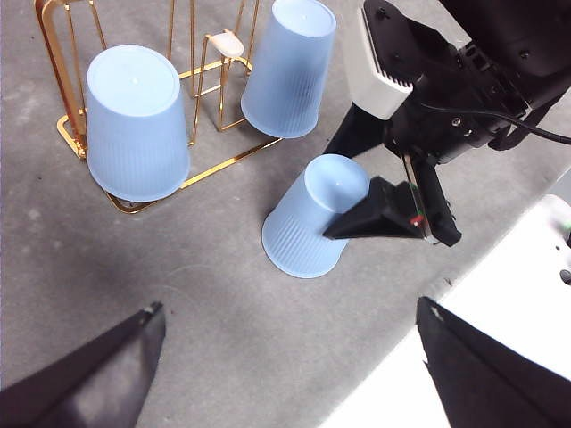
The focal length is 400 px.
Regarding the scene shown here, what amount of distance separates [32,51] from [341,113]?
0.354m

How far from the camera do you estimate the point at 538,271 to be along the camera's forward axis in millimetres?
466

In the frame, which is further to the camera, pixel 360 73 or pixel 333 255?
pixel 333 255

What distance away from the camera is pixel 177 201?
396mm

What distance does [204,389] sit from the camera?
32.4 cm

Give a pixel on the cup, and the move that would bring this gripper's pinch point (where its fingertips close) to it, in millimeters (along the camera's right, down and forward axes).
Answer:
(312, 219), offset (15, -25, 192)

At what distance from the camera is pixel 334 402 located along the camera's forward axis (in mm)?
344

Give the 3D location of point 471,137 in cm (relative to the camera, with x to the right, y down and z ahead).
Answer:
(11.4, -4.9, 26.0)

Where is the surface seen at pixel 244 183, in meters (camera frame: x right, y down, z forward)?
(-0.050, -0.033, 0.426)

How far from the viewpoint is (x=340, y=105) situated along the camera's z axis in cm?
52.0

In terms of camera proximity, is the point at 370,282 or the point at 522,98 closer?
the point at 522,98

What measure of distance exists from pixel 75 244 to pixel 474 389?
34.7cm

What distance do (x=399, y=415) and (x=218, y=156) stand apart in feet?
0.993

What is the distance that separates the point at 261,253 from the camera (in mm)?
393

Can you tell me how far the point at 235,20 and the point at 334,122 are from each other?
20.0 cm

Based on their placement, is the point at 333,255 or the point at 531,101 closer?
the point at 531,101

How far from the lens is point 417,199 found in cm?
26.6

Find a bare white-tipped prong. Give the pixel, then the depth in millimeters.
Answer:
(225, 40), 309 millimeters

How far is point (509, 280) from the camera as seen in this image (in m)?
0.450
